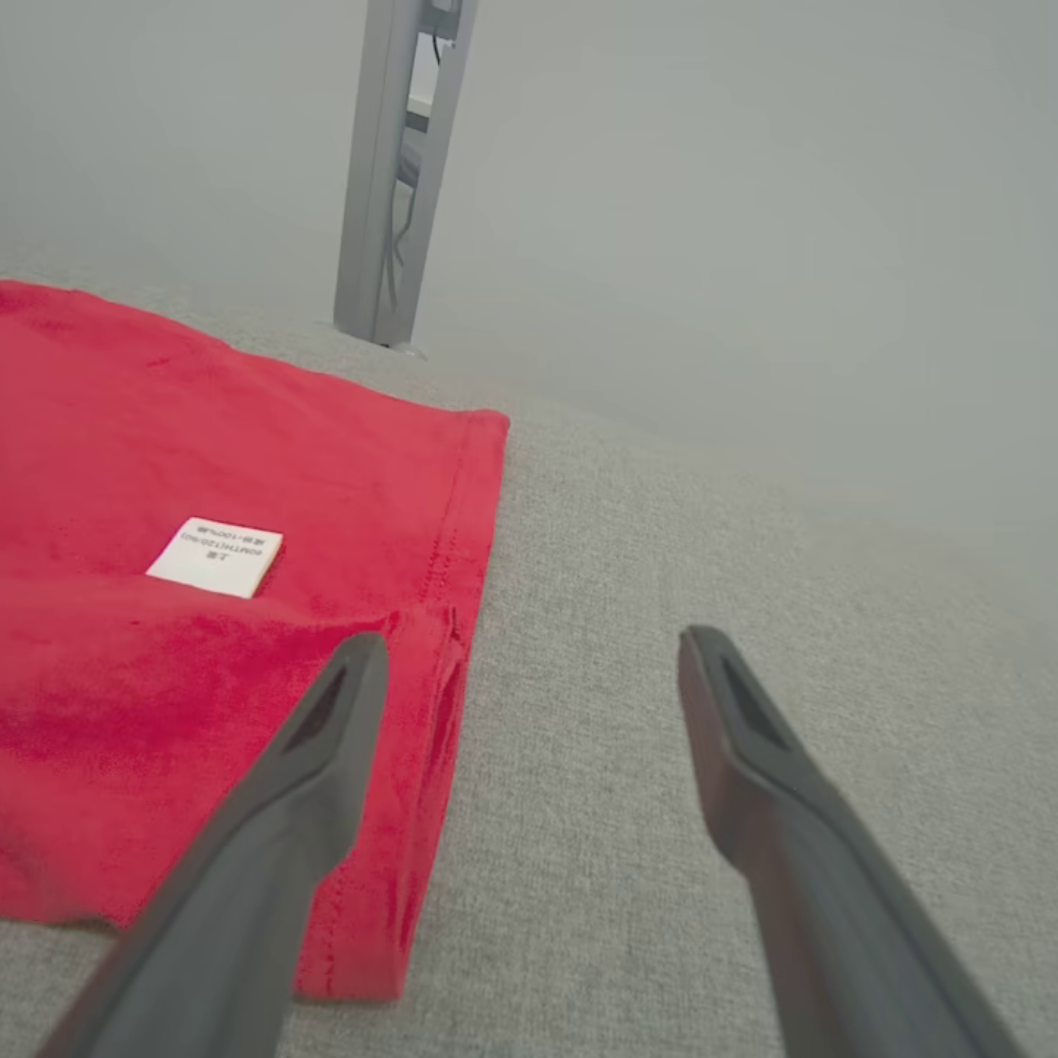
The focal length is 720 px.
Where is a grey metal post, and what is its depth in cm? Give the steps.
Location: (391, 160)
Edges: (348, 163), (444, 175)
Apparent span = sqrt((444 - 348)^2 + (175 - 163)^2) = 97 px
Actual span ≈ 7.4 cm
Depth = focal length * actual span / apparent span = 720 * 7.4 / 97 = 54.9 cm
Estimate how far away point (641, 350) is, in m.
0.609
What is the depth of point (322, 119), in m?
0.529
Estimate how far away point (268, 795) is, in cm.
7.5
